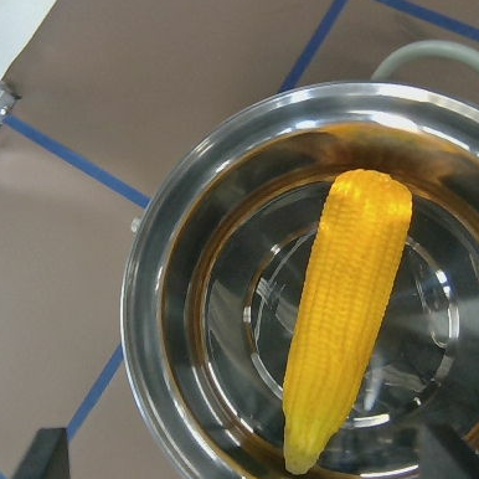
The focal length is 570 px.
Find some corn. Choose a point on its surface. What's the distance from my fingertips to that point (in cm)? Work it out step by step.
Where the fingertips would meet: pixel (238, 438), depth ≈ 16.0 cm
Corn: pixel (358, 246), depth ≈ 32.7 cm
Forward = object depth - fingertip depth = 32.7 - 16.0 = 16.7 cm
Right of the fingertips ≈ 8.0 cm
Down from the fingertips ≈ -4.9 cm
Straight-line distance = √(forward² + right² + down²) = √(16.7² + 8.0² + (-4.9)²) = 19.2 cm
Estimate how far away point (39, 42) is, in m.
0.525
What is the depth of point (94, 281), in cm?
46.0
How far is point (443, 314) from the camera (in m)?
0.354
